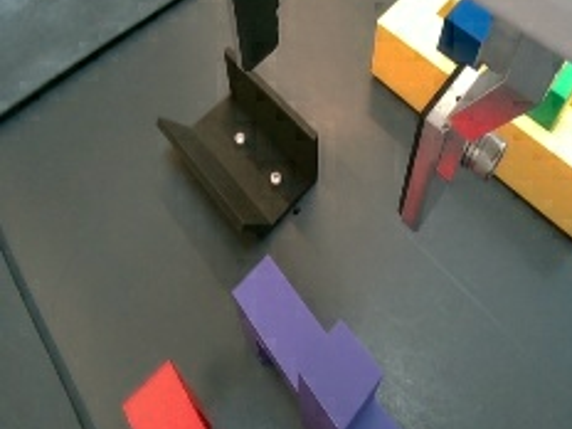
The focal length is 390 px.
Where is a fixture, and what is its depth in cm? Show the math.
Location: (242, 159)
Opposite edges: (209, 112), (294, 200)
Span in the image = √((294 − 209)² + (200 − 112)²) = 122 px
True span ≈ 11.7 cm
Distance = focal length × true span ÷ span in the image = 390 × 11.7 ÷ 122 = 37.4 cm
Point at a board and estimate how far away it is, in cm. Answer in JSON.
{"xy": [558, 171], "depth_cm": 30.6}
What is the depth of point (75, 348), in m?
0.293
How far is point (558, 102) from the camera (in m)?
0.297
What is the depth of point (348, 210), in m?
0.345
